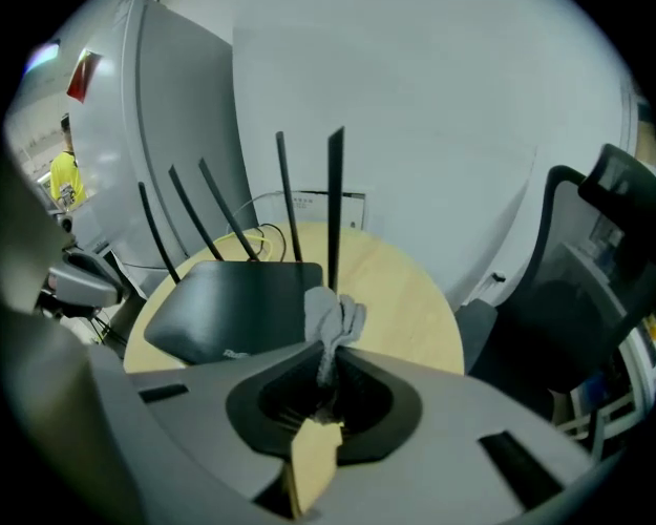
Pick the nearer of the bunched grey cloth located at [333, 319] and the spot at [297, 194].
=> bunched grey cloth located at [333, 319]
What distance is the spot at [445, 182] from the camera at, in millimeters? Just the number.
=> 349
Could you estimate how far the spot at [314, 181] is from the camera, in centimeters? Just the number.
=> 44.3
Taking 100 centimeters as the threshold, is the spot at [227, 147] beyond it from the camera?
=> no
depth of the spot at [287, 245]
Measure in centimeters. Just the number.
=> 37.5
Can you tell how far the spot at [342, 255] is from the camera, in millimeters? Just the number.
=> 340
